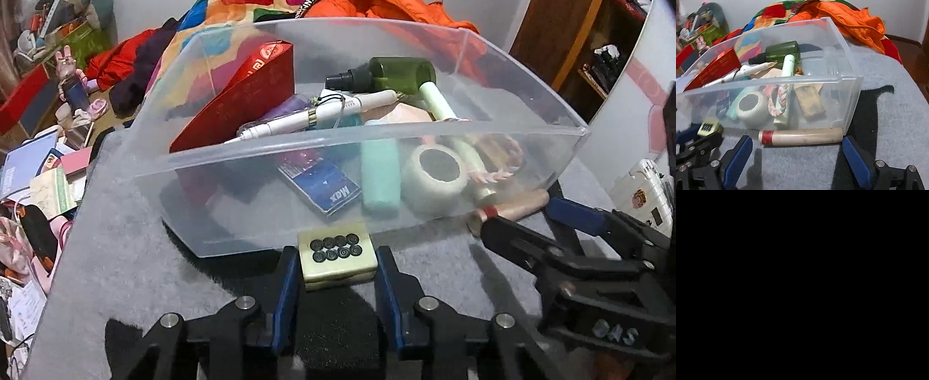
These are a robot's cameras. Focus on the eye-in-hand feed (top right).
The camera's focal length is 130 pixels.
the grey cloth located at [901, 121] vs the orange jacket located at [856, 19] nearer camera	the grey cloth
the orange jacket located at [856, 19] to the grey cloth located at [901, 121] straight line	41 centimeters
